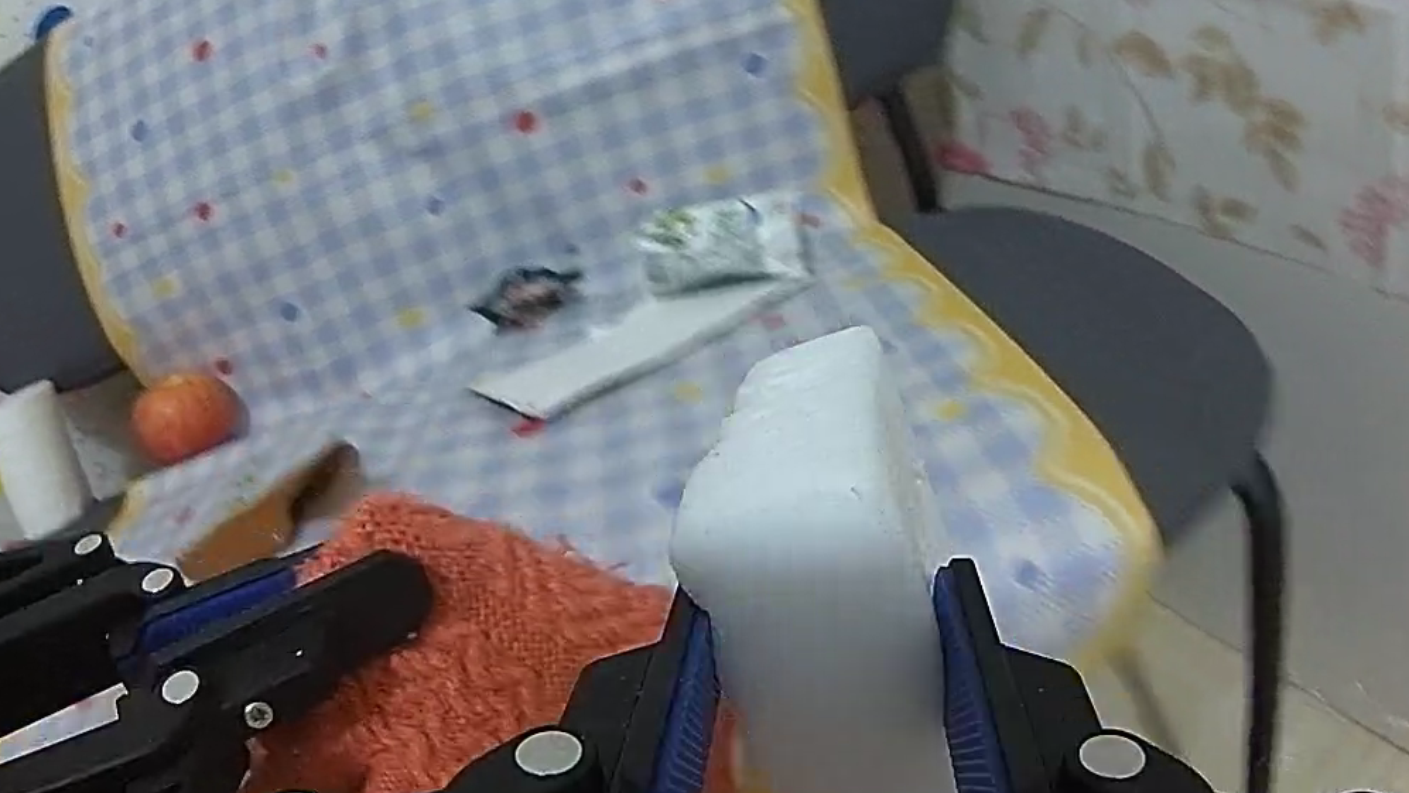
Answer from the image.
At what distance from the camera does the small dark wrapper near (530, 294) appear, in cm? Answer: I'd estimate 55.0 cm.
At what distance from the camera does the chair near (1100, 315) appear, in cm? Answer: I'd estimate 40.1 cm.
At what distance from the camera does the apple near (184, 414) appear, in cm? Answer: I'd estimate 49.5 cm.
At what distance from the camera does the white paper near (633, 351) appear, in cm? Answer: I'd estimate 48.7 cm.
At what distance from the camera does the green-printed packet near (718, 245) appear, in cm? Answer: I'd estimate 53.7 cm.
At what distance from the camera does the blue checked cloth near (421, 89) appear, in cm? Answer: I'd estimate 52.3 cm.
